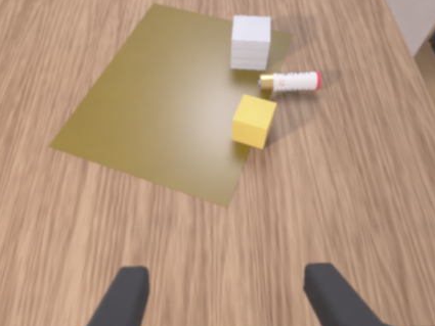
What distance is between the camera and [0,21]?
0.48 metres

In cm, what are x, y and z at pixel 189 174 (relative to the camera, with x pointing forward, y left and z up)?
(35.5, 2.9, -1.2)

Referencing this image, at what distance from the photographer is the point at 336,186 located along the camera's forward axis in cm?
34.8

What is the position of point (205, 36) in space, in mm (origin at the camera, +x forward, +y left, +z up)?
(464, 17, 175)

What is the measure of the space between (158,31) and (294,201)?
1.003 feet

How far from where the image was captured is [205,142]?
375mm

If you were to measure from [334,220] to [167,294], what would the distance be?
173 millimetres

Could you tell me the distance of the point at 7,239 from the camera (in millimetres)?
319

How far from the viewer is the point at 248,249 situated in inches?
12.42

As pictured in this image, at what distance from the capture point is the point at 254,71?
16.91 inches

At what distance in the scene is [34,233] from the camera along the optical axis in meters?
0.32

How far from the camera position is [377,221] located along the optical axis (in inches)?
12.97

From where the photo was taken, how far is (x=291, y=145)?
374 millimetres

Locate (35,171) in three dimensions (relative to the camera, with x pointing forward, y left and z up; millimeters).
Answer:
(357, 197, -10)
